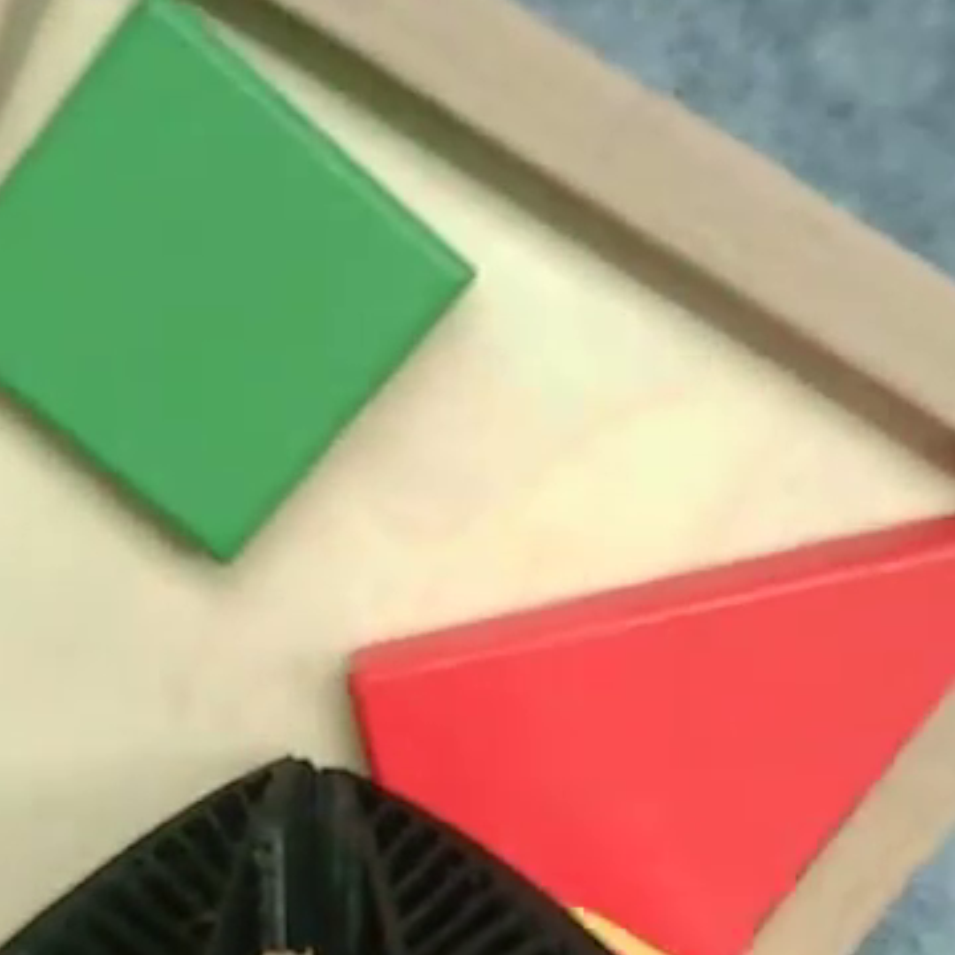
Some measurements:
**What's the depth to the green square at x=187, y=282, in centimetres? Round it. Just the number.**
10

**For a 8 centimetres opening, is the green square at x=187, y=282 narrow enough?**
yes

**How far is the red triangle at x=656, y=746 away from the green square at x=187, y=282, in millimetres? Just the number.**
60

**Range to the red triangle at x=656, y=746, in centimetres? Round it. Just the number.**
11

